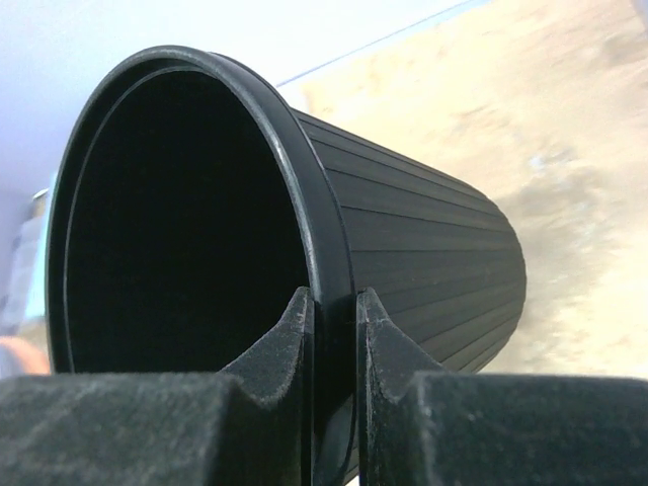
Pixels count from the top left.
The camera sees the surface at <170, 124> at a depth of 23 cm.
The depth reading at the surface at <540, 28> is 54 cm.
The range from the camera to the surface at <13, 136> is 80 cm.
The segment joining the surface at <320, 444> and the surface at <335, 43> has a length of 65 cm.
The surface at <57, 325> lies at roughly 26 cm from the camera.
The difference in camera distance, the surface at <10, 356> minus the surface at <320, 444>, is 28 cm.
